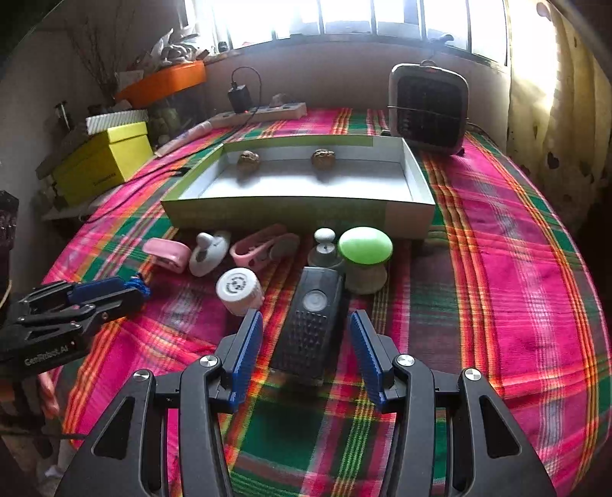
(1) Point column 187, row 340 — depth, in millimeters? A rough figure will do. Digits only.
Solution: 136
(2) Point column 253, row 257 — depth, in millimeters? A rough figure will do. Digits only.
Solution: 161
(3) Point column 204, row 297 — depth, in millimeters? A rough figure will do. Digits only.
Solution: 159
